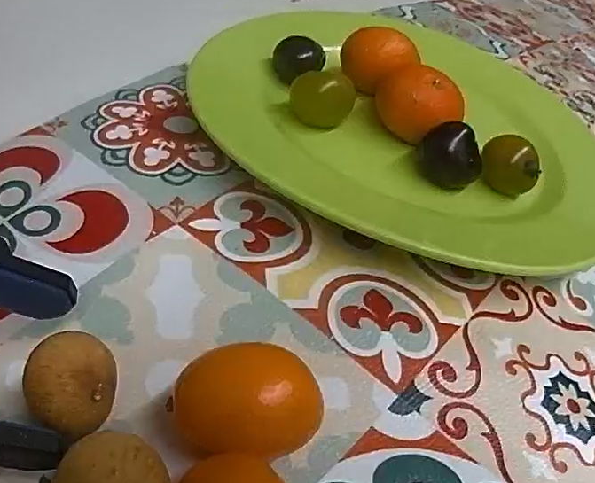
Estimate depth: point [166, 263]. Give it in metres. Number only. 0.182
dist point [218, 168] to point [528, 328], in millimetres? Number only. 136
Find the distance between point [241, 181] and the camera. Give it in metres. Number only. 0.219
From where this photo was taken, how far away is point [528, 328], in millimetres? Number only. 191
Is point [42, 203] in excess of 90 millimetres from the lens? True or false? True.
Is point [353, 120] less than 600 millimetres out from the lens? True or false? True.
